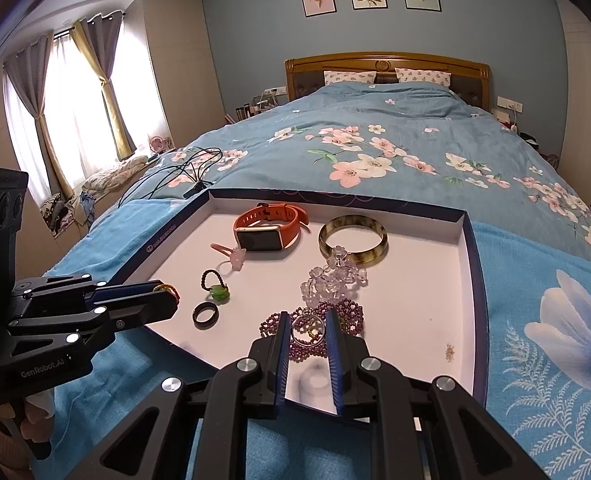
**Which is closer to where the photo was taken from, the small gold trinket at (x=449, y=350) or the spot at pixel (x=267, y=328)?**
the small gold trinket at (x=449, y=350)

**Which is closer to where the photo was taken from, the spot at pixel (x=129, y=342) or the spot at pixel (x=299, y=149)?**
the spot at pixel (x=129, y=342)

**Which is closer to where the photo was taken from, the spot at pixel (x=241, y=80) or the spot at pixel (x=468, y=318)?**
the spot at pixel (x=468, y=318)

**Which is closer to where the photo was taken from, the spot at pixel (x=485, y=208) or the spot at pixel (x=210, y=87)?**
the spot at pixel (x=485, y=208)

